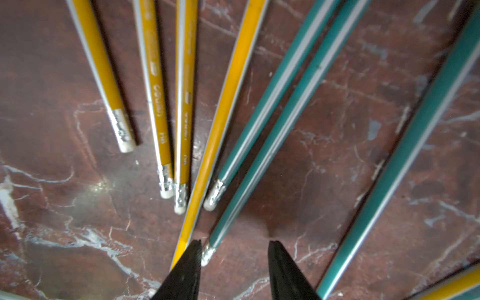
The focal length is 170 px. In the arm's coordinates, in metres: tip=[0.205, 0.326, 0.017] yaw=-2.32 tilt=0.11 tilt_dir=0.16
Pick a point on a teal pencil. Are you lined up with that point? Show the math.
Teal pencil: pixel (269, 158)
Where the gripper would land: (237, 232)
Offset right in the picture ≈ 0.015 m
Offset up in the picture ≈ 0.050 m
Picture right, in the arm's axes = (cos(yaw), sin(yaw)) = (cos(-2.32), sin(-2.32)) = (-0.681, -0.732)
Picture up, in the arm's axes = (-sin(yaw), cos(yaw)) = (0.732, -0.681)
Move = offset right · picture right + offset up · picture up = 0.015 · (-0.681, -0.732) + 0.050 · (0.732, -0.681) = (0.026, -0.045) m
New position = tip + move = (0.205, 0.326) + (0.026, -0.045) = (0.231, 0.281) m
Distance to move = √(0.026² + (-0.045)²) = 0.052 m
Lined up (within 0.02 m)? 0.052 ≥ 0.02, so no
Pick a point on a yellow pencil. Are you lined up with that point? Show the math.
Yellow pencil: pixel (221, 117)
Where the gripper would land: (237, 232)
Offset right in the picture ≈ -0.007 m
Offset up in the picture ≈ 0.067 m
Picture right, in the arm's axes = (cos(yaw), sin(yaw)) = (cos(-2.32), sin(-2.32)) = (-0.681, -0.732)
Picture up, in the arm's axes = (-sin(yaw), cos(yaw)) = (0.732, -0.681)
Move = offset right · picture right + offset up · picture up = -0.007 · (-0.681, -0.732) + 0.067 · (0.732, -0.681) = (0.054, -0.041) m
New position = tip + move = (0.205, 0.326) + (0.054, -0.041) = (0.259, 0.285) m
Distance to move = √(0.054² + (-0.041)²) = 0.068 m
Lined up (within 0.02 m)? 0.068 ≥ 0.02, so no
